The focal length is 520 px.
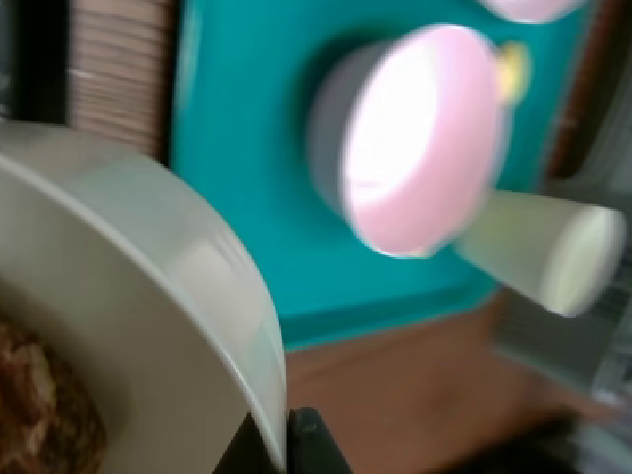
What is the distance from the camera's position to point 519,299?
0.480 m

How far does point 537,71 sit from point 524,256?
140 mm

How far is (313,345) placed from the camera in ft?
1.069

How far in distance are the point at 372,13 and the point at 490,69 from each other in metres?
0.071

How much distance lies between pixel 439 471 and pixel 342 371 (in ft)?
0.776

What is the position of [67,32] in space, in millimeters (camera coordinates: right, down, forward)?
(-94, -77, 191)

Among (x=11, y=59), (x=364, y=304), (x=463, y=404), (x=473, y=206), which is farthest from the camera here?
(x=463, y=404)

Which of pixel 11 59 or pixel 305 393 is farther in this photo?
pixel 305 393

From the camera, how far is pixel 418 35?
245 mm

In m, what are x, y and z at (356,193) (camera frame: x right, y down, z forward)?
(0.022, -0.024, 0.291)

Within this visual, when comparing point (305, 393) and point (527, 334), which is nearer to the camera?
point (305, 393)

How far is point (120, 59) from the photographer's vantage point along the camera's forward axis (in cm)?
21.0

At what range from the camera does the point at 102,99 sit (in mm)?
210

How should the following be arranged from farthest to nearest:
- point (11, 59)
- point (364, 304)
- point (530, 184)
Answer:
point (530, 184)
point (364, 304)
point (11, 59)

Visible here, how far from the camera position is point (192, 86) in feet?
0.741

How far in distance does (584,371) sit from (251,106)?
0.362 m

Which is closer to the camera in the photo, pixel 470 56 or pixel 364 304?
pixel 470 56

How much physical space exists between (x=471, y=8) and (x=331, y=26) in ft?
0.354

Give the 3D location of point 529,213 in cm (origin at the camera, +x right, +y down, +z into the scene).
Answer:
(14.1, -1.6, 35.4)

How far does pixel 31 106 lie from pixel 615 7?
0.438 metres

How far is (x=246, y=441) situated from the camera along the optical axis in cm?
7.5

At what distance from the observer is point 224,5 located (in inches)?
8.94

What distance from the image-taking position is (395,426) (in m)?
0.451
